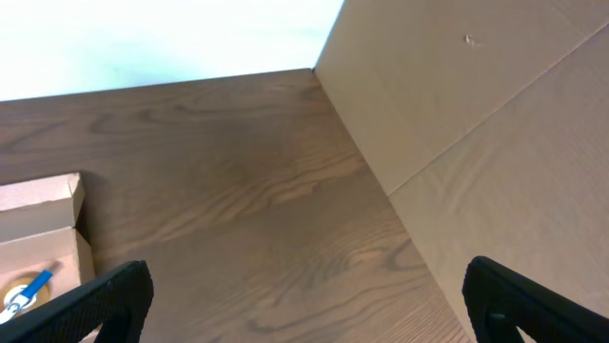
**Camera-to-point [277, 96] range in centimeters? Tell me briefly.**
79.4 cm.

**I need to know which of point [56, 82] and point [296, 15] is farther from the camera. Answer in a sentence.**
Point [296, 15], it's more distant.

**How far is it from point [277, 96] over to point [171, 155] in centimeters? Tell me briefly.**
Looks like 30.8 cm.

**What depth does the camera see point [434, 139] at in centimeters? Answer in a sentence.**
That's 58.8 cm.

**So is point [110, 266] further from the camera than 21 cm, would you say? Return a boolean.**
True

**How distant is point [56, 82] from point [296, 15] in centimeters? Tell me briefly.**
Straight line: 50.4 cm.

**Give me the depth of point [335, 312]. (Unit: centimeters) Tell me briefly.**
Around 57.7 cm.

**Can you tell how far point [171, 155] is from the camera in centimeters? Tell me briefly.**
Roughly 62.3 cm.

